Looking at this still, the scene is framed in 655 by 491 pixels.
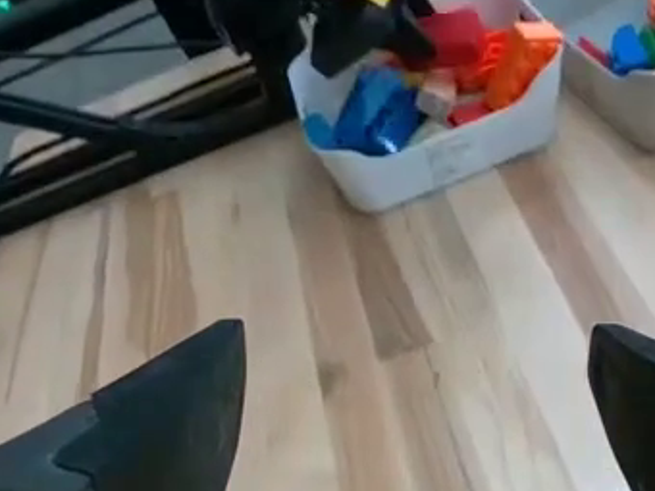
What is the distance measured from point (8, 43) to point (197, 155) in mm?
434

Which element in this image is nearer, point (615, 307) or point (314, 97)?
point (615, 307)

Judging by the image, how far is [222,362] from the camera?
91mm

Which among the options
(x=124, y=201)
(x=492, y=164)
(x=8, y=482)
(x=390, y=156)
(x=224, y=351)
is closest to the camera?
(x=8, y=482)

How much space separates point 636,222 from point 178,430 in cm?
41.6

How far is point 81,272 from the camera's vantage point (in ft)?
1.946

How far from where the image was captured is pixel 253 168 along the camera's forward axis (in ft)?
1.962

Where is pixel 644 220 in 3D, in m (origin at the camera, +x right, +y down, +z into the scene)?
(0.219, -0.017, 0.418)

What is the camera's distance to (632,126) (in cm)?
44.1

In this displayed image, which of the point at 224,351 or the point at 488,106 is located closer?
the point at 224,351

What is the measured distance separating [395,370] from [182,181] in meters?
0.315

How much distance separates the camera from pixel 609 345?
0.098 metres

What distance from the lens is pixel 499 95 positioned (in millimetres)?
453

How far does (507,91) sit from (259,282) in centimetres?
24.2

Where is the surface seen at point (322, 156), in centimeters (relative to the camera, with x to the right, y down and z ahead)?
(-0.3, -6.5, 45.9)

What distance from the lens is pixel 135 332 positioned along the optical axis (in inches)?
20.61

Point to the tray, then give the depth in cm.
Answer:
[434,160], 47.0 cm

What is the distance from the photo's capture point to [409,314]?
441 millimetres
